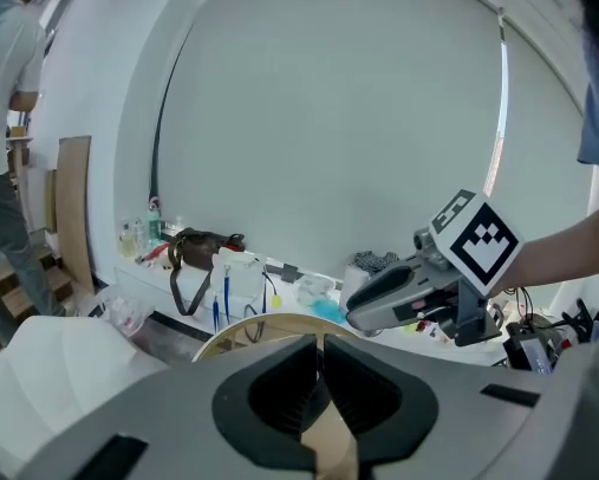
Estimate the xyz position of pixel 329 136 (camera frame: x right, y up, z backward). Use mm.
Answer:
(115, 430, -674)

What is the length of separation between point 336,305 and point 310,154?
696 mm

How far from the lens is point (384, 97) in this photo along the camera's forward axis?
0.577 metres

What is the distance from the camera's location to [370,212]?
2.423 feet

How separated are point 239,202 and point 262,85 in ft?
1.795

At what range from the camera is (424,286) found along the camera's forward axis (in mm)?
148

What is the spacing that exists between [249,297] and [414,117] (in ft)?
3.423

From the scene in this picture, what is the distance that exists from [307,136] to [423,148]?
0.499 meters

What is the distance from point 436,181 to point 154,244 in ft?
4.835

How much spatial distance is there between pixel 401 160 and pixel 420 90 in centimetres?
33.8

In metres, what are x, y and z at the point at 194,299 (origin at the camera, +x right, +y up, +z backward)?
(-0.466, -0.258, -0.714)

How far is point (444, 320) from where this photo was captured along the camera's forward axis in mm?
156

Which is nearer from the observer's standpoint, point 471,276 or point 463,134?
point 471,276

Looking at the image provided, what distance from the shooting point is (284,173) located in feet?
2.479

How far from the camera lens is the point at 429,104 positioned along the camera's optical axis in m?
0.541

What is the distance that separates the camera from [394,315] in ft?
0.538

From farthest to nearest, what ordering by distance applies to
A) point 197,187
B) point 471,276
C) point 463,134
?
point 197,187 → point 463,134 → point 471,276

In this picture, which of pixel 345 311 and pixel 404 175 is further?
pixel 345 311

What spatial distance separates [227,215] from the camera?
2.839 ft

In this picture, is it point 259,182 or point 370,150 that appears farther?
point 259,182

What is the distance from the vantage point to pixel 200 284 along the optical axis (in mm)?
766

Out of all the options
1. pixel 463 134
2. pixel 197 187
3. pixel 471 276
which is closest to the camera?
pixel 471 276

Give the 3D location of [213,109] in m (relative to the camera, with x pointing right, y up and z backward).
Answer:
(-0.423, 0.621, -0.715)
